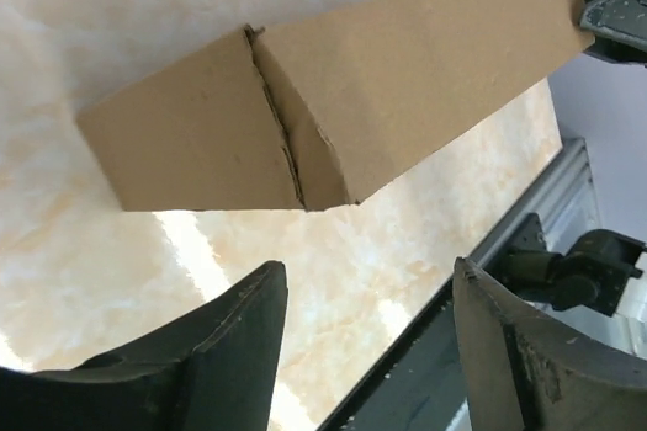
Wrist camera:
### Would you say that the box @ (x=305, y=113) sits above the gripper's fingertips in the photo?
Yes.

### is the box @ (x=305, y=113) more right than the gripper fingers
no

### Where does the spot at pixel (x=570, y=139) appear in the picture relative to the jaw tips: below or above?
The spot at pixel (x=570, y=139) appears above the jaw tips in the picture.

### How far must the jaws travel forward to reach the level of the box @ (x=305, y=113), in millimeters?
36 millimeters ahead.

